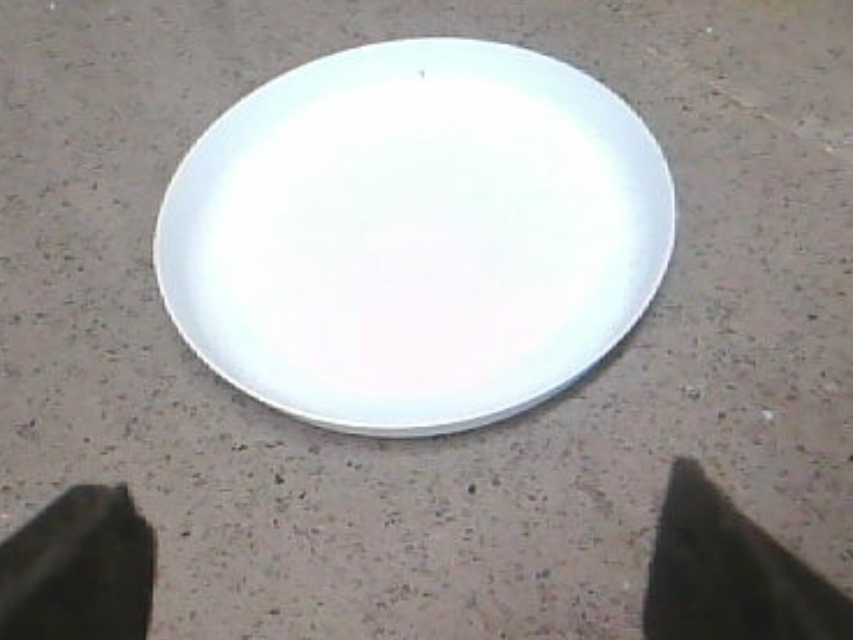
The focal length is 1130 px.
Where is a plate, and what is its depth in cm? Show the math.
Location: (416, 233)
Edge pixels: (156, 236), (673, 236)
Apparent size = 673 - 156 = 517 px
Physical size ≈ 18.2 cm
Distance from the camera = focal length × physical size / apparent size = 1130 × 18.2 / 517 = 39.8 cm
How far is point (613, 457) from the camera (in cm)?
35.4
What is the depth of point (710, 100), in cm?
44.7
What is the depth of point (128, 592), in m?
0.111
